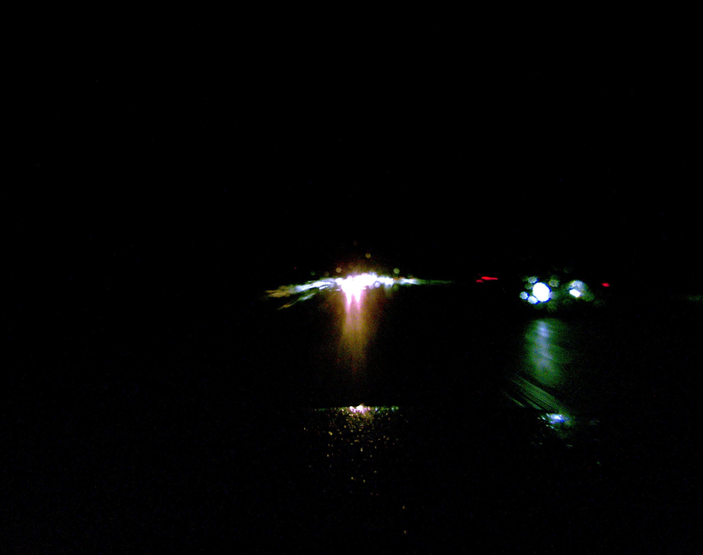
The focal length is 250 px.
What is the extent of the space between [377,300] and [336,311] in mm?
5669

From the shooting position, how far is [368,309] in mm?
13054

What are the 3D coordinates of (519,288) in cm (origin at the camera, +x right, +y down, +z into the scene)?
(767, 40, 1137)

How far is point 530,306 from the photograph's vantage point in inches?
444

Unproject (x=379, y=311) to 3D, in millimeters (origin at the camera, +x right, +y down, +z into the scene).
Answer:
(1293, 1508, 11873)

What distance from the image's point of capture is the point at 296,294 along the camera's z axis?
23.9m

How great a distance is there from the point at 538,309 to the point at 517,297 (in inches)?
40.3

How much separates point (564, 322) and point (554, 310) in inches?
117

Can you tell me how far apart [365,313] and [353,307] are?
2892 mm

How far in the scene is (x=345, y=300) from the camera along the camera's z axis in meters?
18.1

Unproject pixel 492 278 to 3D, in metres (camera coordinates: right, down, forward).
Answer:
(7.45, -0.09, 13.14)

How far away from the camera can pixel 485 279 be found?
516 inches

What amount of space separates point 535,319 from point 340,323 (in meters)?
6.93

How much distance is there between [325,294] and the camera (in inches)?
1035

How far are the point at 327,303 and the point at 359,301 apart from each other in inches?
88.5

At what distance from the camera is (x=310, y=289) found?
3267 cm

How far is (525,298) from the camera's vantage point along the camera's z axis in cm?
1104

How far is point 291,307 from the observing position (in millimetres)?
14615
